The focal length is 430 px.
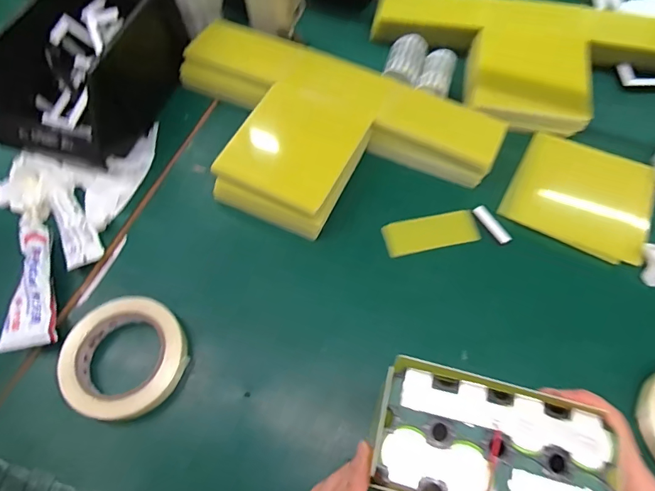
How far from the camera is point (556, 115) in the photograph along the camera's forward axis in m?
0.531

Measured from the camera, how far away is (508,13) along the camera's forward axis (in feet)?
1.973

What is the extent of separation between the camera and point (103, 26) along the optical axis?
58.8 centimetres

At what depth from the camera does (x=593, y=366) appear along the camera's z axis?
0.419 m

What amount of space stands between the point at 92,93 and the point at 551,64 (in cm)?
55.2

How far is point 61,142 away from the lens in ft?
1.654

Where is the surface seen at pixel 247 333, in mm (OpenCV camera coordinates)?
(-82, 90, 445)

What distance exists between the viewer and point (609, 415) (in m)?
0.275

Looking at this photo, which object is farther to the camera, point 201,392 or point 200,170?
point 200,170

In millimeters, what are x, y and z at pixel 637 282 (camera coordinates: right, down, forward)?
(330, 40, 459)

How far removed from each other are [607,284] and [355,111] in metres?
0.335

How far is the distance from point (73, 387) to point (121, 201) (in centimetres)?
21.8

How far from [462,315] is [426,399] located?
192 mm

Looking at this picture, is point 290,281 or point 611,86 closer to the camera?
point 290,281

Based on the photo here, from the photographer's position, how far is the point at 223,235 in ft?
1.662

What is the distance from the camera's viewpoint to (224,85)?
0.599 meters

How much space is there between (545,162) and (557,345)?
21.9 centimetres

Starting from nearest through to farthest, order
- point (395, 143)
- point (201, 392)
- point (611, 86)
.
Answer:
point (201, 392) → point (395, 143) → point (611, 86)

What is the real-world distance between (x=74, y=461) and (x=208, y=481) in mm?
124

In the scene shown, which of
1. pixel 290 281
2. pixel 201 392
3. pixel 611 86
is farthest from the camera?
pixel 611 86

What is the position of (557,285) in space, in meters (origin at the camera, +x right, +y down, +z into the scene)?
(0.241, 0.042, 0.452)

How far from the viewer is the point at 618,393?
0.408 m

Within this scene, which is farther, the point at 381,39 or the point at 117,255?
the point at 381,39
